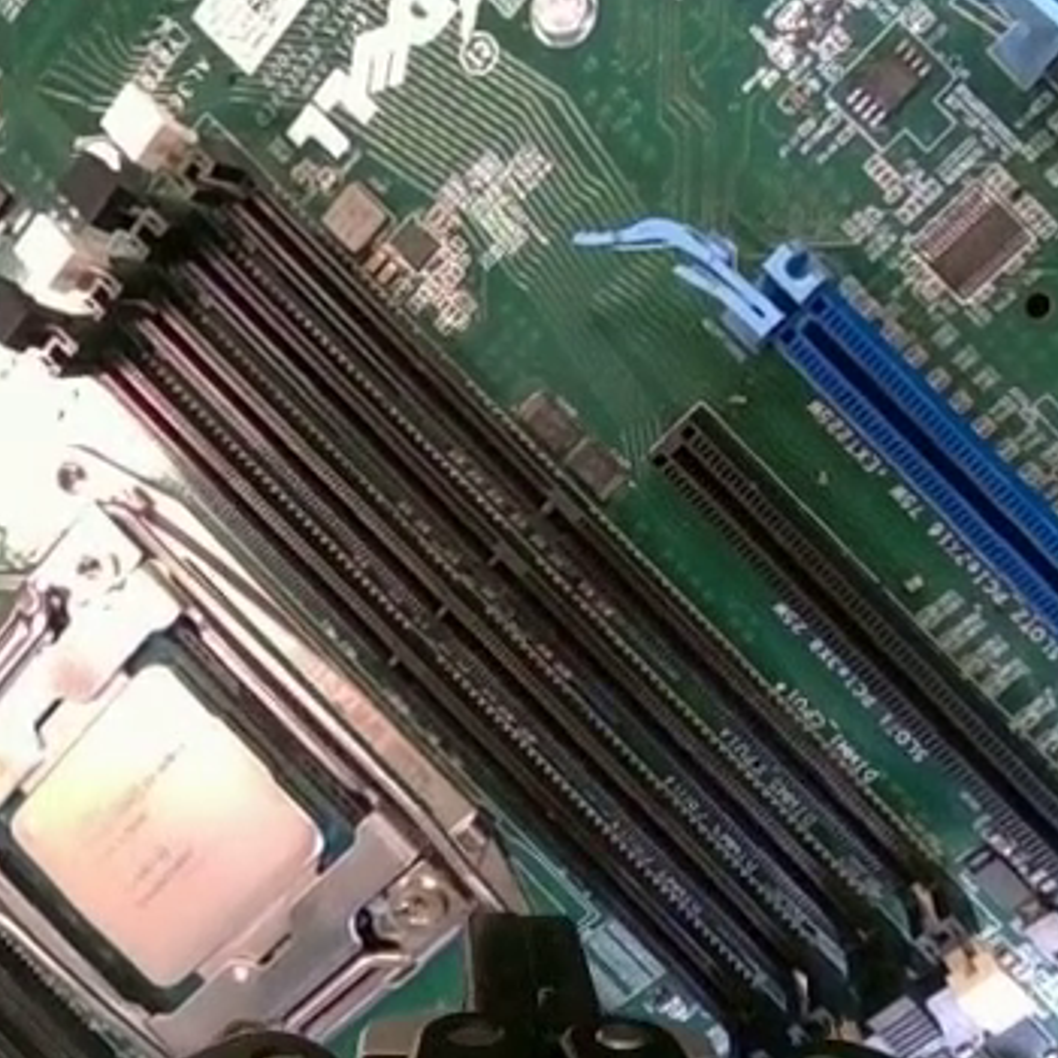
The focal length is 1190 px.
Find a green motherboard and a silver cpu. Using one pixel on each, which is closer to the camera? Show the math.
Green motherboard: pixel (451, 179), depth ≈ 15.3 cm
Silver cpu: pixel (170, 832), depth ≈ 18.0 cm
Comparison: 15.3 < 18.0
Answer: green motherboard
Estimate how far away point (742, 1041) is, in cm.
16.4
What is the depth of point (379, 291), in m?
0.16
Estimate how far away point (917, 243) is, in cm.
14.0
